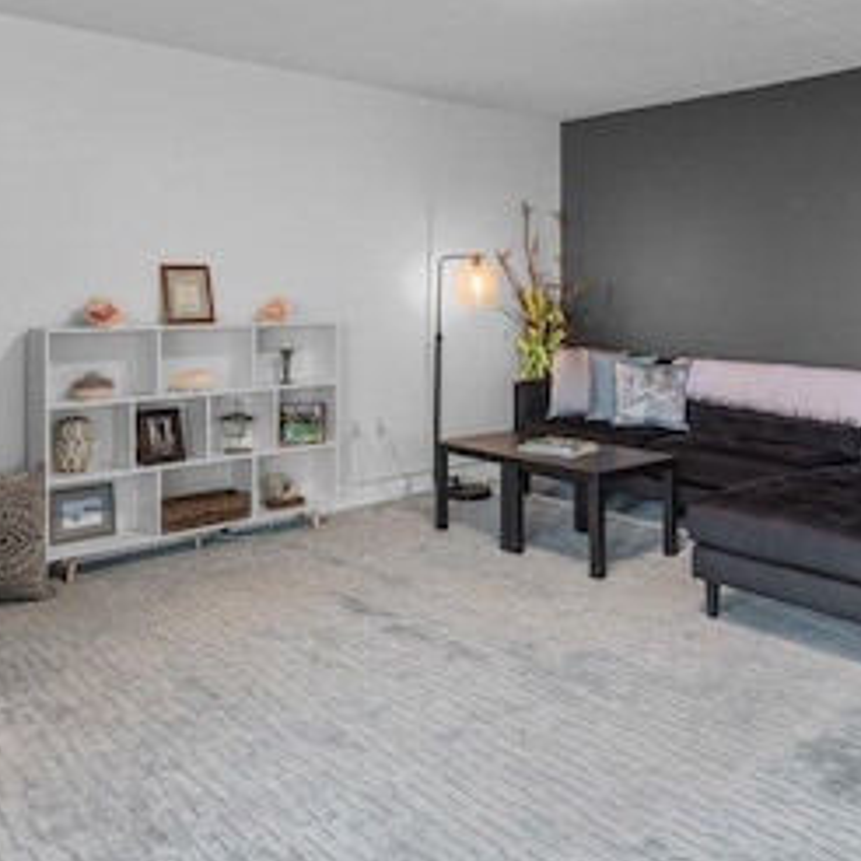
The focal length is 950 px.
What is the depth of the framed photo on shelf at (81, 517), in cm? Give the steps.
Edge pixels: (48, 513), (115, 513)
Physical span ≈ 31.2 cm
Span in pixels = 115 - 48 = 67 px
Distance from the camera = focal length * physical span / span in pixels = 950 * 31.2 / 67 = 442.4 cm
